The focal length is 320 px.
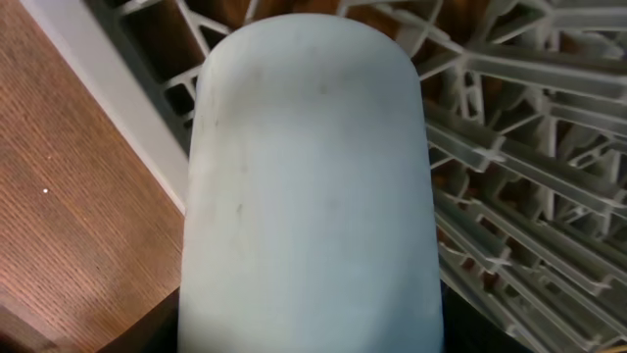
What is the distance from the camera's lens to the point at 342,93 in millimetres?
71

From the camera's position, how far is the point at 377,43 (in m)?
0.078

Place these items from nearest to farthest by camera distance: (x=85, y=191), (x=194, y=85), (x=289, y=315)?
(x=289, y=315) → (x=194, y=85) → (x=85, y=191)

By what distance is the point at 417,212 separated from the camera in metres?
0.075

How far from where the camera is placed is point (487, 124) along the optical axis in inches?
7.55

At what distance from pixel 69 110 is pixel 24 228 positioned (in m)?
0.072

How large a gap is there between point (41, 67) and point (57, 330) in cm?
16.1

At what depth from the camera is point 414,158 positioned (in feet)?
0.255

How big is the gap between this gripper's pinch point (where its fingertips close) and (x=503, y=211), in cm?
16.9

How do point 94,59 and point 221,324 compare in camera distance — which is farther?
point 94,59

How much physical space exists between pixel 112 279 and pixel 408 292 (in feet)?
0.632

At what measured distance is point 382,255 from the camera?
2.63 inches

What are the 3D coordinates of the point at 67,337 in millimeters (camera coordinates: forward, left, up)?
(200, 158, -102)

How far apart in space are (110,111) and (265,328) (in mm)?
112

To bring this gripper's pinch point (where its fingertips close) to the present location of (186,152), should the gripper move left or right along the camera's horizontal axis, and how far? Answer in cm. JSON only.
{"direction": "left", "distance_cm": 5.5}

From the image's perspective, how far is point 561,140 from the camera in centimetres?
21.6

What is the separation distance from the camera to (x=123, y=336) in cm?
7.0

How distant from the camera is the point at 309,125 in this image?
2.69 inches

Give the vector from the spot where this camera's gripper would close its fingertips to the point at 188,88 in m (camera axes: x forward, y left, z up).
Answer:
(0.047, 0.056, 0.073)

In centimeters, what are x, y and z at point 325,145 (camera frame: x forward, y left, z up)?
(6.8, -0.2, 0.7)

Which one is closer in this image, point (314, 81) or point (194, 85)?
point (314, 81)

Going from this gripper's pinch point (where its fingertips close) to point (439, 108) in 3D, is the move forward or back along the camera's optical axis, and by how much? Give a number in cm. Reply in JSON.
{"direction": "forward", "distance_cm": 7.4}

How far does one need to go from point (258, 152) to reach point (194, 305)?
3.6 cm

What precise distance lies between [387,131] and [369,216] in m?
0.020

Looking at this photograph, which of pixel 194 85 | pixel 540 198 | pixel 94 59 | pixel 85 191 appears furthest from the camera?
pixel 540 198

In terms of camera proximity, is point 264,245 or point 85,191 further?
point 85,191

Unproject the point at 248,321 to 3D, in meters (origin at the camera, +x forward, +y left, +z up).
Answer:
(0.062, 0.013, -0.028)
